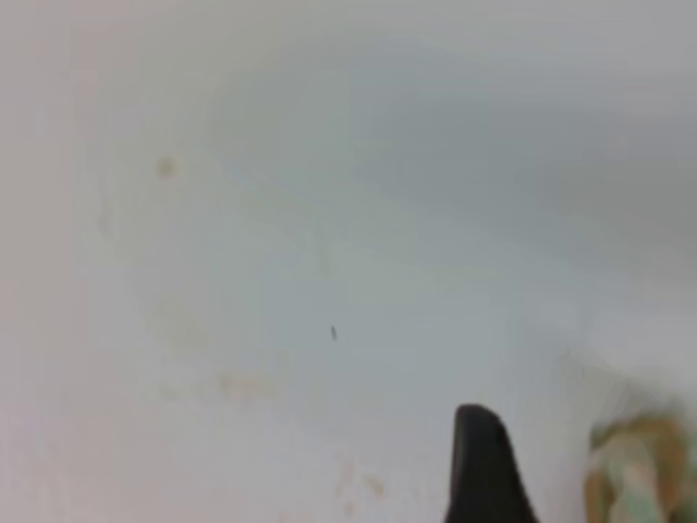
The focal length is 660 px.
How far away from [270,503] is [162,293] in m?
0.111

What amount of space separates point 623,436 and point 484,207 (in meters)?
0.110

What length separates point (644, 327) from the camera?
0.861ft

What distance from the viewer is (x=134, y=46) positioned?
37.1cm

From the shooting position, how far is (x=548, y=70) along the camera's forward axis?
12.22 inches

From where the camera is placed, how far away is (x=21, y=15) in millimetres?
394

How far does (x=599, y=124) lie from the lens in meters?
0.295

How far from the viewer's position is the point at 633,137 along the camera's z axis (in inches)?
11.38

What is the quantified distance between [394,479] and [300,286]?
0.312 feet

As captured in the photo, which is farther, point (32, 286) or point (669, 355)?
point (32, 286)

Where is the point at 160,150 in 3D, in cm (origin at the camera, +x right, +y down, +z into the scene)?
(-9.1, -6.7, 34.5)

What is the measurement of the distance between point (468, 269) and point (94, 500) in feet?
0.628

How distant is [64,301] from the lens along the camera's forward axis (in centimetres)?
32.6

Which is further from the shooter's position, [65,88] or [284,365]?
[65,88]

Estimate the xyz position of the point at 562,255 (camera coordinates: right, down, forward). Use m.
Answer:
(0.095, -0.011, 0.280)

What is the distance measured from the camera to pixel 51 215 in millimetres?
343

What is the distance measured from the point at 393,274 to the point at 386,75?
0.346 feet

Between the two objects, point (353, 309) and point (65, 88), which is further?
point (65, 88)

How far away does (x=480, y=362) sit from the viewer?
274mm

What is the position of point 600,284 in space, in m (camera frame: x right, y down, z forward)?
(0.108, 0.002, 0.272)

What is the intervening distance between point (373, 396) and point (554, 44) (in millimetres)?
185
